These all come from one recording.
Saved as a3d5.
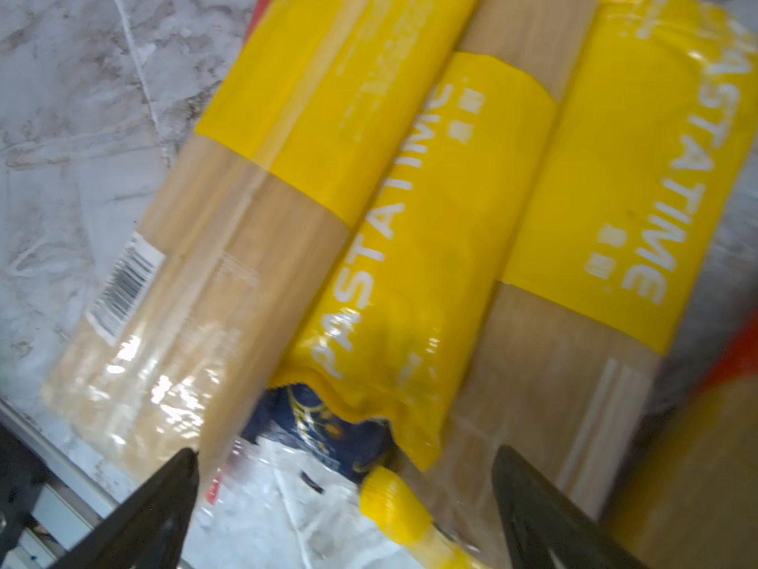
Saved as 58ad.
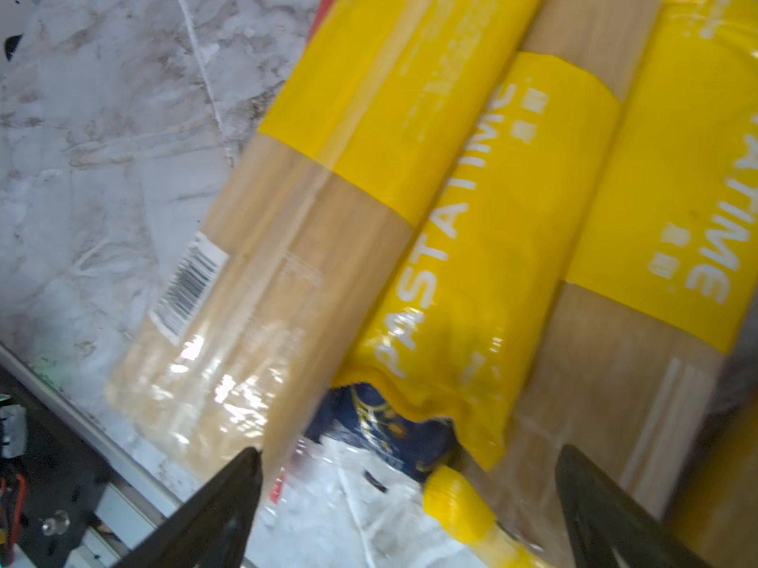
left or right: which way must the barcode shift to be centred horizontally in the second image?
Right

